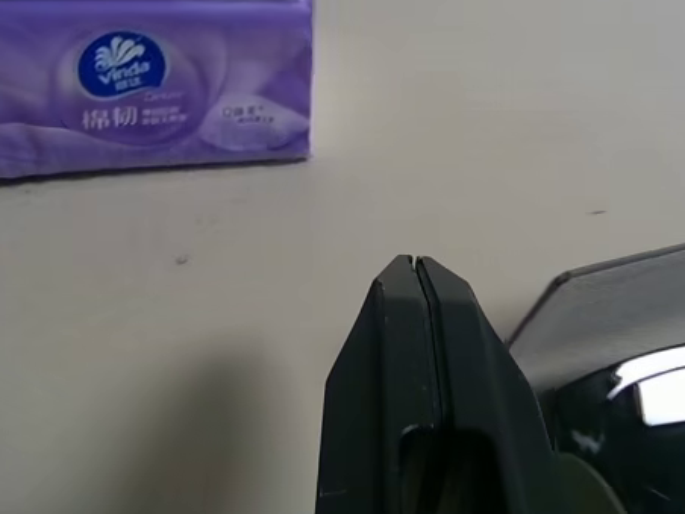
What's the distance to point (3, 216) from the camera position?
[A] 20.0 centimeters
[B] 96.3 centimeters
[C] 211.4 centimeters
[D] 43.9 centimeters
[A]

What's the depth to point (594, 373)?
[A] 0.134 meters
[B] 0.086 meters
[A]

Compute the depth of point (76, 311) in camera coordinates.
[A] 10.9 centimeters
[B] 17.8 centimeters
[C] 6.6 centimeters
[B]

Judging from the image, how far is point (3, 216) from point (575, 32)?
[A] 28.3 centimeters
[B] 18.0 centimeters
[A]

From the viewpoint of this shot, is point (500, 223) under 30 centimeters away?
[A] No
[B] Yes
[B]

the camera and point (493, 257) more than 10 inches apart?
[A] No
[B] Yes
[A]

